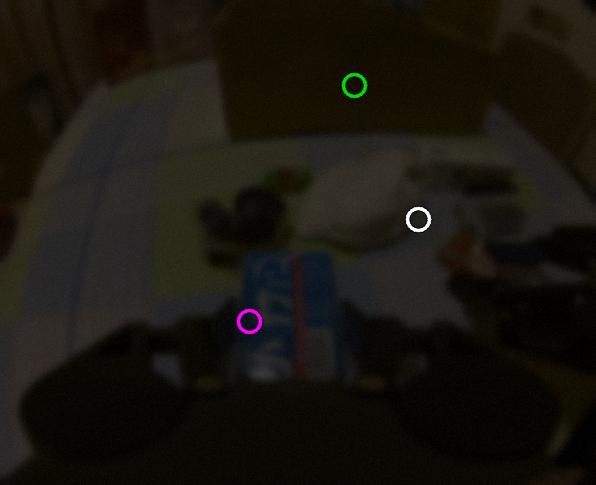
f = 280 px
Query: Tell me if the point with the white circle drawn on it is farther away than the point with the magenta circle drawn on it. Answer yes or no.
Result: yes
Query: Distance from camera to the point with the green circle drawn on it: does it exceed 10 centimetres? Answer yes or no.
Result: yes
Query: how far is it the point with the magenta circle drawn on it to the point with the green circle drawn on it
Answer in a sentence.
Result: The 3D distance between the point with the magenta circle drawn on it and the point with the green circle drawn on it comes to 23.8 centimetres.
